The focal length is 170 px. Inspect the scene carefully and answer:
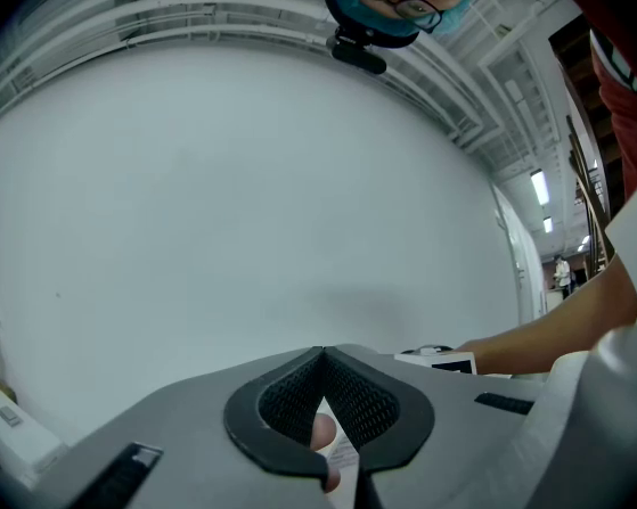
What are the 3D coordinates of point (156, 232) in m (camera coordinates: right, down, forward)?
(-0.360, -0.052, 0.301)

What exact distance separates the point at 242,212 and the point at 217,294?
19.5 centimetres

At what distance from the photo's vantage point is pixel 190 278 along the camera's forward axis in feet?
1.004

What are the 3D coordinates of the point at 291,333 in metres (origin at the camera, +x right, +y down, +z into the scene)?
(-0.059, 0.168, 0.346)

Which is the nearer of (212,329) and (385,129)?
(212,329)

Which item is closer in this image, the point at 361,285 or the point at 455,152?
the point at 361,285

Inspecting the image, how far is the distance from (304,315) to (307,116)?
0.697 m

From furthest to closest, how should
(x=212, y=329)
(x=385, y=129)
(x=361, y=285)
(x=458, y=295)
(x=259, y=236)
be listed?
(x=385, y=129)
(x=458, y=295)
(x=361, y=285)
(x=259, y=236)
(x=212, y=329)

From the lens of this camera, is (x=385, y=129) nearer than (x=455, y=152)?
Yes

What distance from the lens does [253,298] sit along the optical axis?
1.117 feet

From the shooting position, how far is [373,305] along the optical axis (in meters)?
0.437

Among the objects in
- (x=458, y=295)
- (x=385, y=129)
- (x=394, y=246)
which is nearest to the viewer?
(x=394, y=246)

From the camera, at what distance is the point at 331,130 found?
58.7cm

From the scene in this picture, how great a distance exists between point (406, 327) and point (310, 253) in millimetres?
357

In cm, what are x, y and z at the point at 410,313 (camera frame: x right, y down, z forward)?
(28.4, 18.0, 47.7)

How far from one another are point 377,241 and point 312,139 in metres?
0.410

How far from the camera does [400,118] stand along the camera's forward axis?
880 mm

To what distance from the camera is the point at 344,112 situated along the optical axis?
0.668 m

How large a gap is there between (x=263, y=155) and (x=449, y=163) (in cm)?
125.0

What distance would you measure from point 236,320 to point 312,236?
0.262 m

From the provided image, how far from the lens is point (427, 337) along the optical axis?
0.478m

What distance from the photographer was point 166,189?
0.331 meters

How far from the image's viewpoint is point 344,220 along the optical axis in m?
0.481
